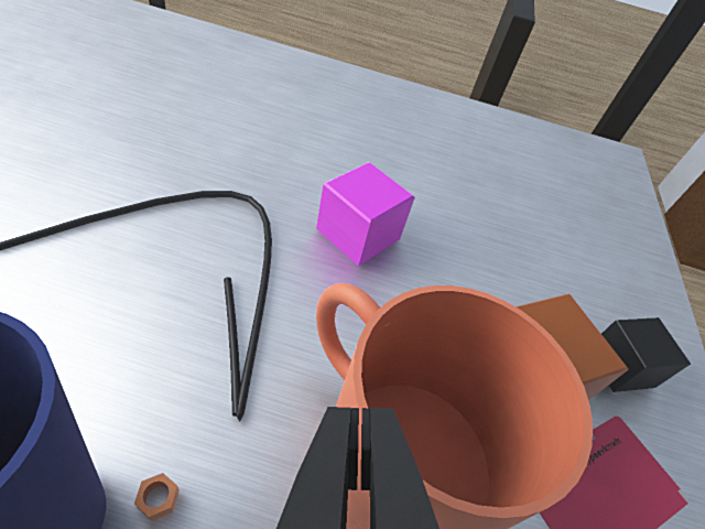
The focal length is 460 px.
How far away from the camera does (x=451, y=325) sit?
0.22 meters

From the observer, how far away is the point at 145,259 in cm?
30.1

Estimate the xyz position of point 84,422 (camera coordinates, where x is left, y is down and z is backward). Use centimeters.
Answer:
(13.3, 7.9, -23.1)

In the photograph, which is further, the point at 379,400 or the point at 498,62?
the point at 498,62

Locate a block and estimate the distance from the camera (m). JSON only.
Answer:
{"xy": [364, 212], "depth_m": 0.299}

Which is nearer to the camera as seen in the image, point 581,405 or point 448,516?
point 448,516

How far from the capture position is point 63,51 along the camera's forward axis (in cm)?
44.1

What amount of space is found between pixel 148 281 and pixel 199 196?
0.267 feet

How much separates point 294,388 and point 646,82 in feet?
7.39

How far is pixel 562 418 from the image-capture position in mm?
187

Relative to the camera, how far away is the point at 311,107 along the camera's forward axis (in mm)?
451

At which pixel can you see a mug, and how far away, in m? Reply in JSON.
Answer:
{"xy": [465, 400], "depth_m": 0.255}

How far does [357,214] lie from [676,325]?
25.3 centimetres

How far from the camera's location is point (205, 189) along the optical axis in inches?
13.88

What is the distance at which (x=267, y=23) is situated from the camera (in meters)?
2.45

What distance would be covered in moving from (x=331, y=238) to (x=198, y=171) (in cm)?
12.2

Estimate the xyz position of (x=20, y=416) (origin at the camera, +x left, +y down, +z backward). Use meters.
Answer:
(0.129, 0.059, -0.180)

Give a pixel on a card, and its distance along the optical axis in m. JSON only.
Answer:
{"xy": [618, 486], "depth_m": 0.255}

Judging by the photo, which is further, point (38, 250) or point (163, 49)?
point (163, 49)

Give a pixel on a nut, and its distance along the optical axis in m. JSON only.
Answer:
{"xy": [148, 488], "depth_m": 0.212}

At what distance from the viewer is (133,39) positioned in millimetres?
477
